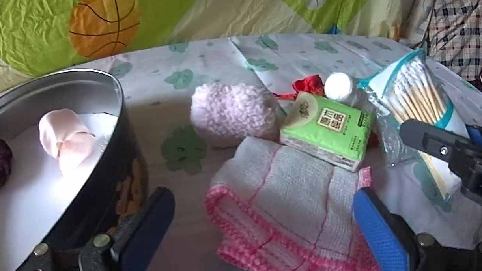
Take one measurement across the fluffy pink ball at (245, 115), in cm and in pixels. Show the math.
True size: about 6.9 cm
Endpoints: (190, 113), (281, 117)
Size in pixels = sqrt((281 - 190)^2 + (117 - 113)^2) = 91 px
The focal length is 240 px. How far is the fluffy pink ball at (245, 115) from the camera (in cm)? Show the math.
Depth = focal length * true size / size in pixels = 240 * 6.9 / 91 = 18.2 cm
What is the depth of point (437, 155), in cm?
12.1
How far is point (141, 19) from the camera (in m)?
0.379
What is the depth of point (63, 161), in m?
0.159
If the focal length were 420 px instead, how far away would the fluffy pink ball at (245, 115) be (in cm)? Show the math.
Depth = focal length * true size / size in pixels = 420 * 6.9 / 91 = 31.8 cm
